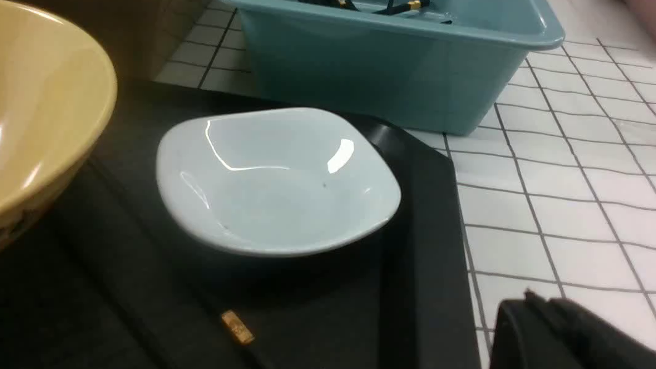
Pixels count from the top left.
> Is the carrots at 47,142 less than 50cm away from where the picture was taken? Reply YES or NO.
no carrots in view
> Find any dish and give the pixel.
277,181
